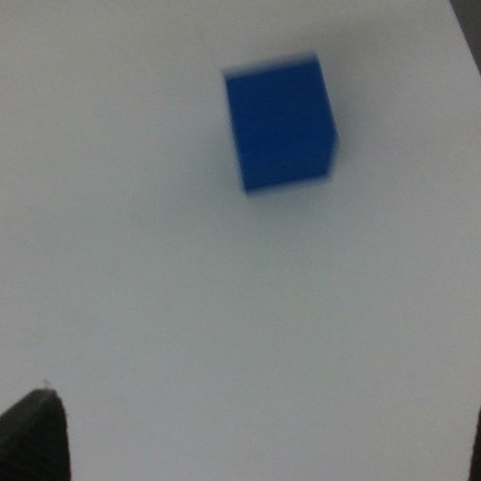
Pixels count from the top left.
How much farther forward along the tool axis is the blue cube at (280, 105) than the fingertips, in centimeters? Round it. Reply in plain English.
24 cm more.
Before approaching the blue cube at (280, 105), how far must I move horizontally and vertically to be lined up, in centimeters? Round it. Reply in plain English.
Move the gripper 2 cm right and 3 cm up.
